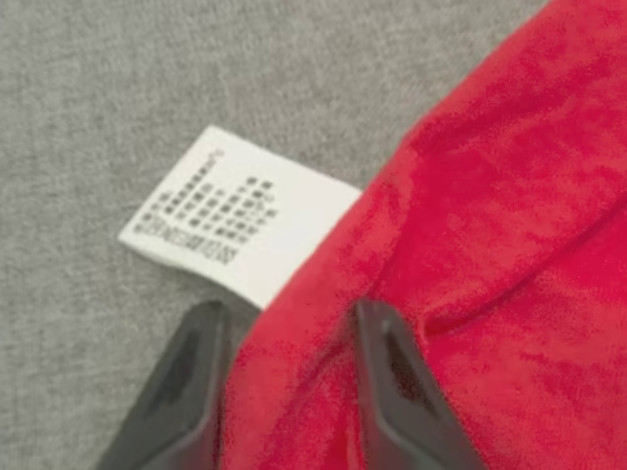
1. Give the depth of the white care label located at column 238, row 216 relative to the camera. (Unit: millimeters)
Estimated at 105 mm.
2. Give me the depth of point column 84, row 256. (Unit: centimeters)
It's 10.5 cm away.
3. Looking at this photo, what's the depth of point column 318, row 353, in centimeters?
It's roughly 9.2 cm from the lens.
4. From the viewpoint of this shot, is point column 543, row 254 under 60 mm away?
no
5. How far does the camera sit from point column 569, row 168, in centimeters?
9.7 cm or so.
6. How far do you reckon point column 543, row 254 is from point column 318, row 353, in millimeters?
Looks like 34 mm.
